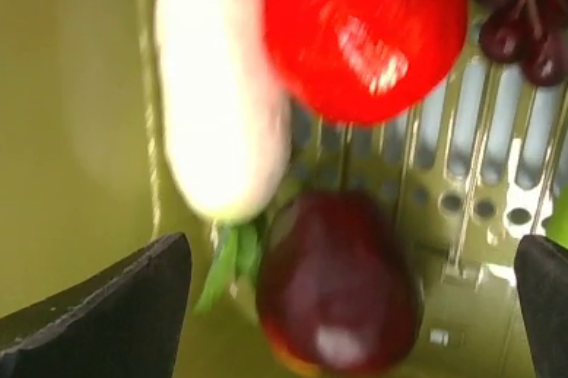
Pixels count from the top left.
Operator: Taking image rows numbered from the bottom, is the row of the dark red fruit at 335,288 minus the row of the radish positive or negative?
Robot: negative
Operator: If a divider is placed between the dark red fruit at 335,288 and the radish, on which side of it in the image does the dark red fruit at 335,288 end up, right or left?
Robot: right
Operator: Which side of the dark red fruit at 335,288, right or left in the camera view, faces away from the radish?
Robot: right
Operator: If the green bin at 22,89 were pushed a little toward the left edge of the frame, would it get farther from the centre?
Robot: yes
